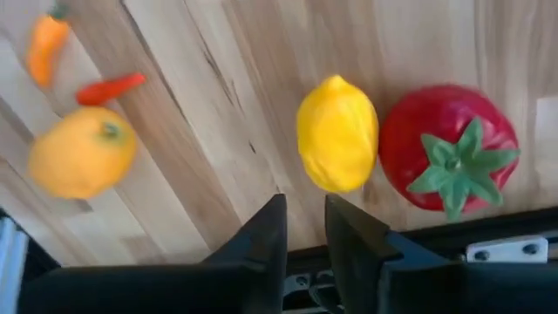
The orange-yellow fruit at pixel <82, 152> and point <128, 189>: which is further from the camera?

Point <128, 189>.

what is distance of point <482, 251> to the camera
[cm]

About 20.0 cm.

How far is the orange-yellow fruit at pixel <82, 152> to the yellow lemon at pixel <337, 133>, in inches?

About 6.0 in.

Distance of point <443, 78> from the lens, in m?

About 0.168 m.

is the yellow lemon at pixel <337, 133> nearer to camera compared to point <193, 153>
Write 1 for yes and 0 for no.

1

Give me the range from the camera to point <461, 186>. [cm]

About 13.4 cm.

